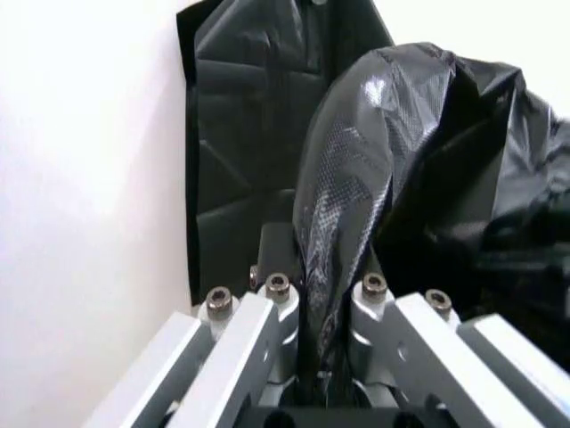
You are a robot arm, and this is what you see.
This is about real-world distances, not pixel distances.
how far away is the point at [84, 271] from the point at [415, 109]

It's about 14.1 in.

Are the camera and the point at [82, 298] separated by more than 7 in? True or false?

True.

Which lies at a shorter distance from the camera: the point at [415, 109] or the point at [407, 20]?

It's the point at [415, 109].

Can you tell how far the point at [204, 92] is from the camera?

Estimated at 11.7 in.

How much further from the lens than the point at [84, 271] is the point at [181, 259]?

Roughly 2.0 in.

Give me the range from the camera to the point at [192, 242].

Depth: 13.6 in.

